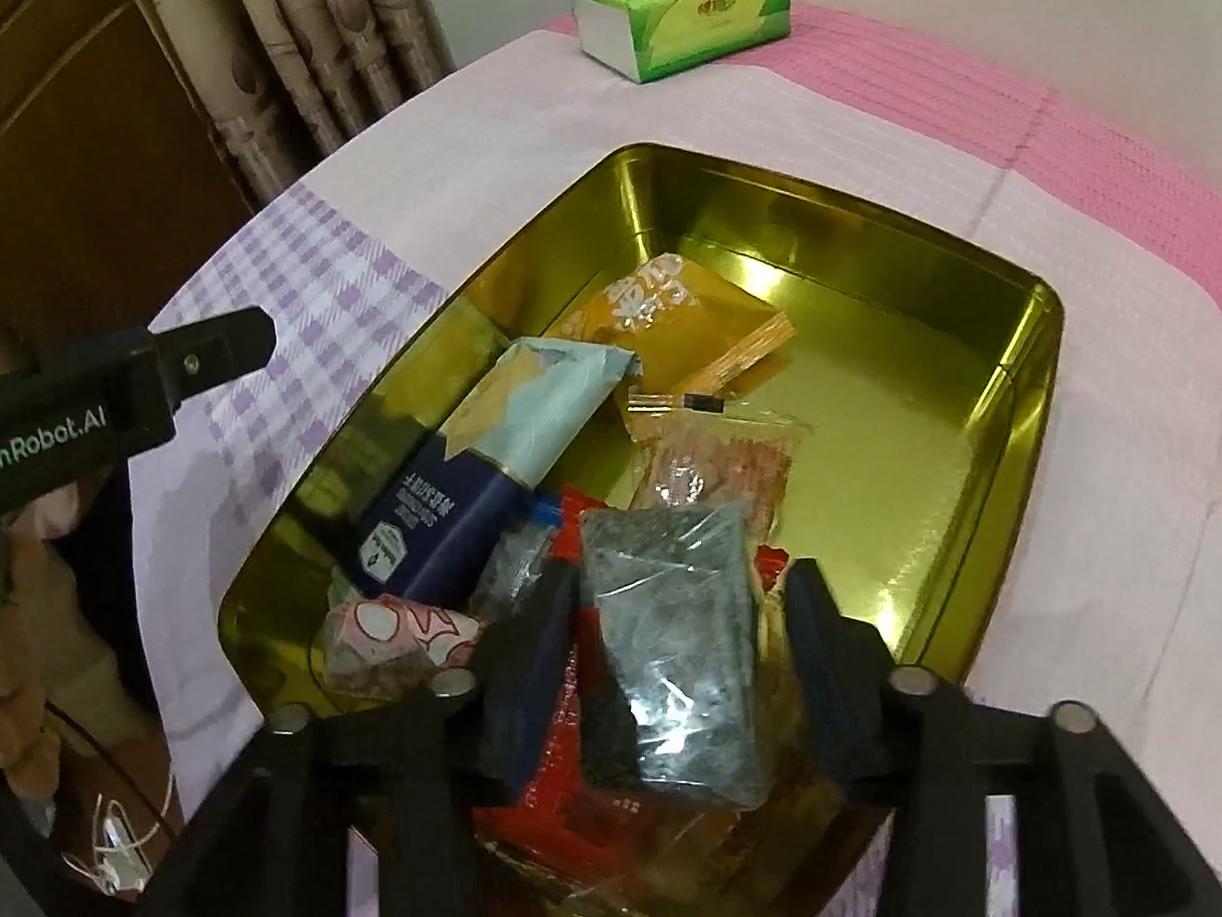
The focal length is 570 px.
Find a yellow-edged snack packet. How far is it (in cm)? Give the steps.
Pixel: (695, 330)
Endpoints: (637, 386), (710, 270)
Size in the image = sqrt((710 - 637)^2 + (386 - 270)^2) = 137 px
True size: about 4.7 cm
Distance = focal length * true size / size in the image = 570 * 4.7 / 137 = 19.6 cm
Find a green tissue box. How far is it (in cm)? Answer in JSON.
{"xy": [680, 13], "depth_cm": 29.7}
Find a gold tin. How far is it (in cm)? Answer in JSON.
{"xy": [916, 368], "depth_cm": 19.6}
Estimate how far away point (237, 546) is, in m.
0.18
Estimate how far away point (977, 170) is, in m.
0.26
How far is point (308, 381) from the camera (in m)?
0.23
